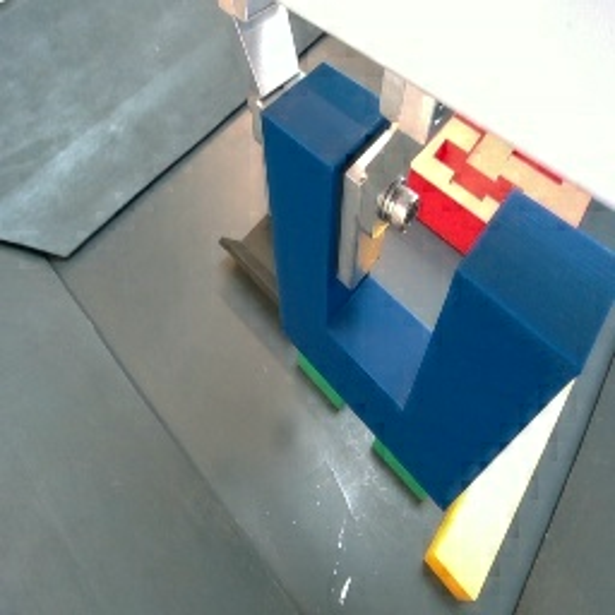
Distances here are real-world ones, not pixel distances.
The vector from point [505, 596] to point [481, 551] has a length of 52 mm.
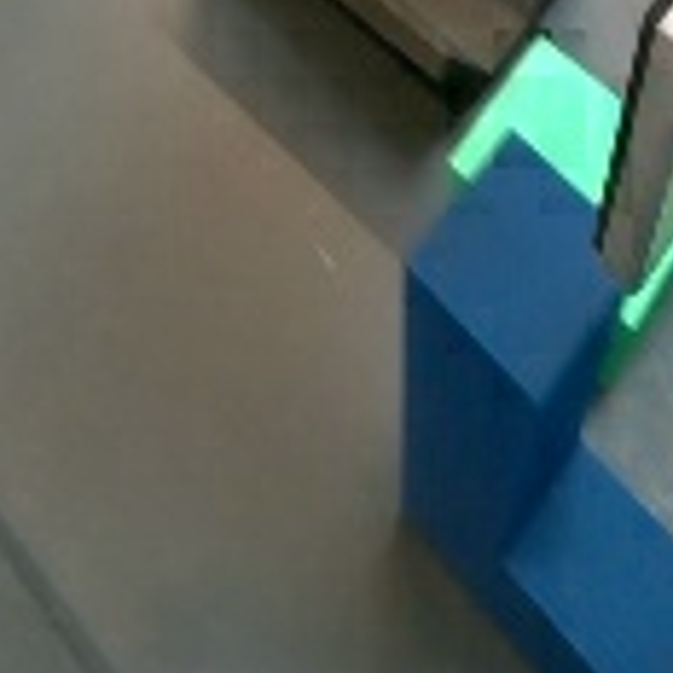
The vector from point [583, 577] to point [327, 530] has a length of 71 mm.
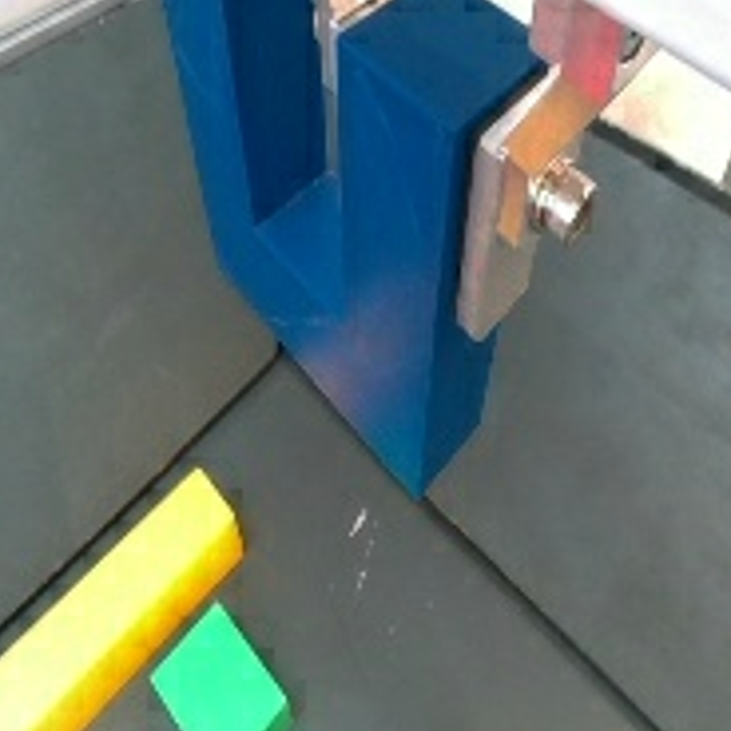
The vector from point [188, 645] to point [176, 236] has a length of 205 mm.
